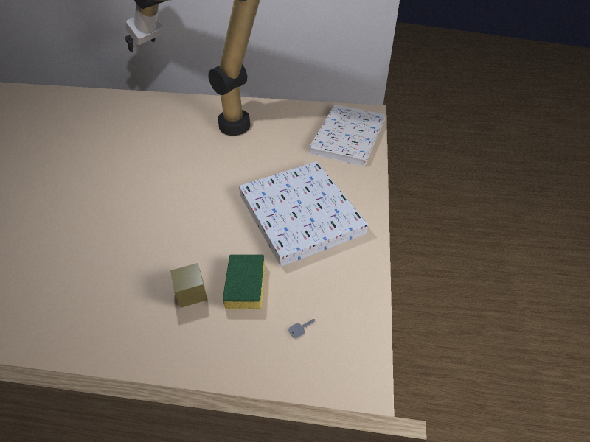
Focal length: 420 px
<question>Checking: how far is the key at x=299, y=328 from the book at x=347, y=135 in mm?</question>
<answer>562</answer>
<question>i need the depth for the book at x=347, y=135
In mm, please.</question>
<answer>1091</answer>
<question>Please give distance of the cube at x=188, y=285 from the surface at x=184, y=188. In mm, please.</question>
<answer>320</answer>
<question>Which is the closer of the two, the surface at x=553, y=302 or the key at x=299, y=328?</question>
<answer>key at x=299, y=328</answer>
